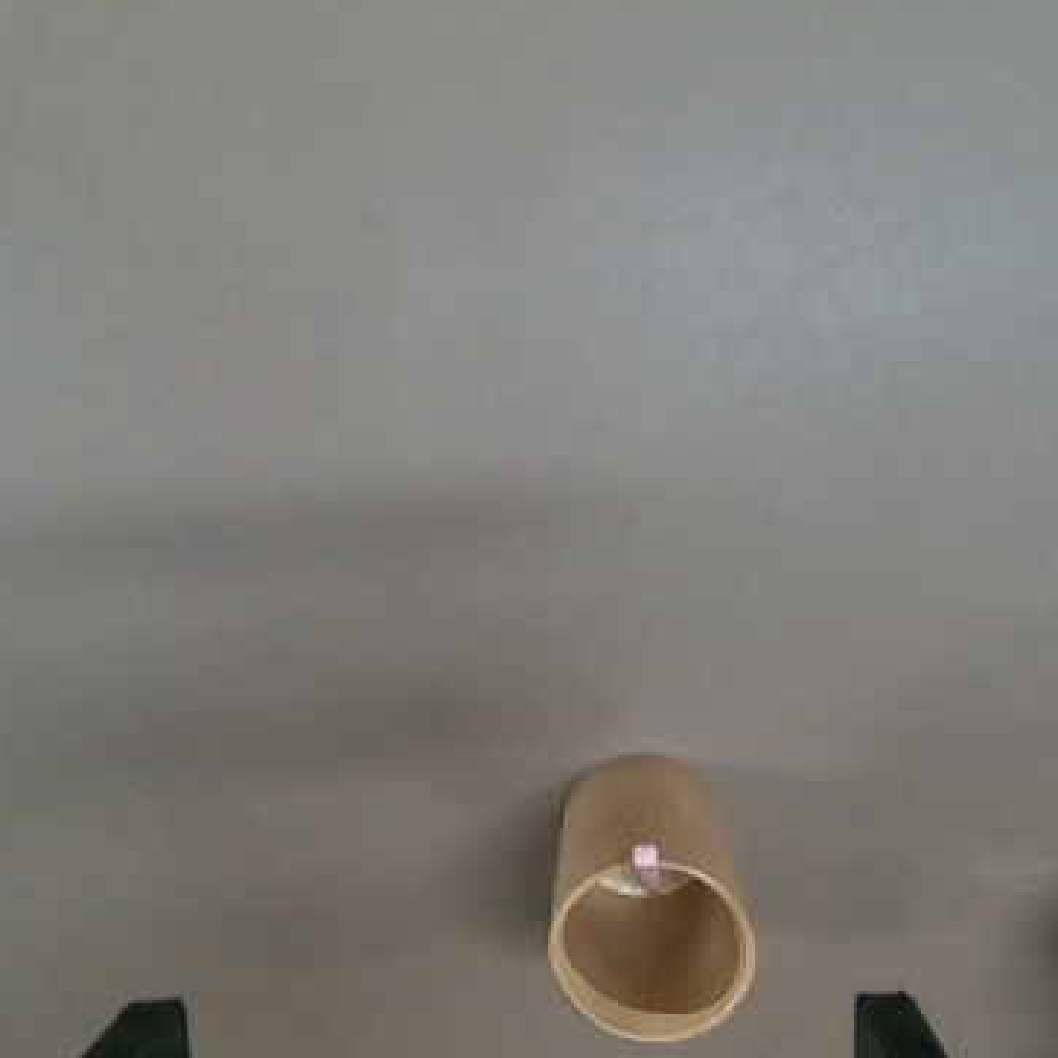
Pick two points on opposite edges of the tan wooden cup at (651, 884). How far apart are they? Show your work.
Real size ~ 13.3 cm
Edges: (651, 756), (651, 1039)
Size in pixels = 1039 - 756 = 283 px
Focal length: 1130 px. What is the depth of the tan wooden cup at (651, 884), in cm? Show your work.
Depth = focal length * real size / size in pixels = 1130 * 13.3 / 283 = 53.1 cm
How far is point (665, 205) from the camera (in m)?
0.509
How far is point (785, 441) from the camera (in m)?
0.531
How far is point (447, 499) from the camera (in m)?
0.538
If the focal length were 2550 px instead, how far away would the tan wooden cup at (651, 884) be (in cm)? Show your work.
Depth = focal length * real size / size in pixels = 2550 * 13.3 / 283 = 119.8 cm
